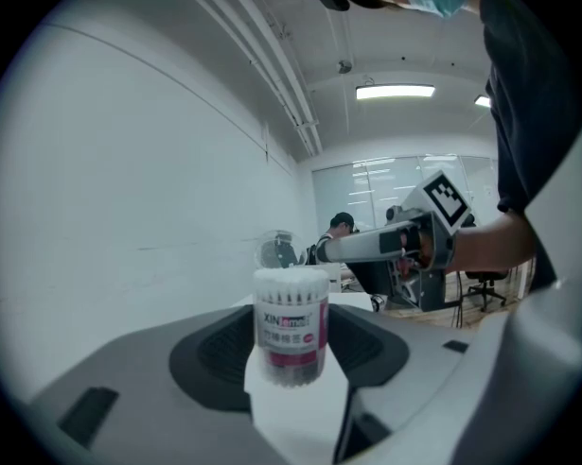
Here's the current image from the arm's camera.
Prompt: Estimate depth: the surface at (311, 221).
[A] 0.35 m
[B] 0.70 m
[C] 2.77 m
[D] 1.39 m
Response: C

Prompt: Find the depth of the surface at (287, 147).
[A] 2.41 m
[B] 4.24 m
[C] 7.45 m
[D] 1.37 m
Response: A

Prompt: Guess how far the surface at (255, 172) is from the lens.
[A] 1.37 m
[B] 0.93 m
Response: A

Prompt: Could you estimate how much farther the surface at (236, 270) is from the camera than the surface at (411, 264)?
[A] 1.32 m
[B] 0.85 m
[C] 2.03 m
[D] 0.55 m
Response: B

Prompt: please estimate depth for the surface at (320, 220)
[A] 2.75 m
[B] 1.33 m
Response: A

